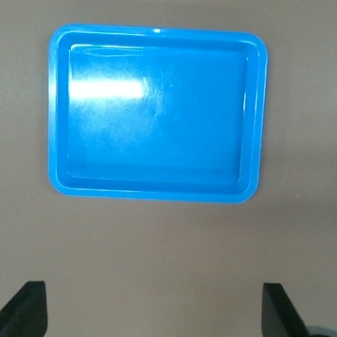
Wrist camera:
### What's the z-distance of the blue tray at pixel 155,189 from the camera? (Unit: inches) Use a full sentence.
The z-distance from the camera to the blue tray at pixel 155,189 is 23.4 inches.

### Not the length, the width: how wide is the blue tray at pixel 155,189? (Unit: inches) Use a full sentence.
From the image, the width of the blue tray at pixel 155,189 is estimated at 13.3 inches.

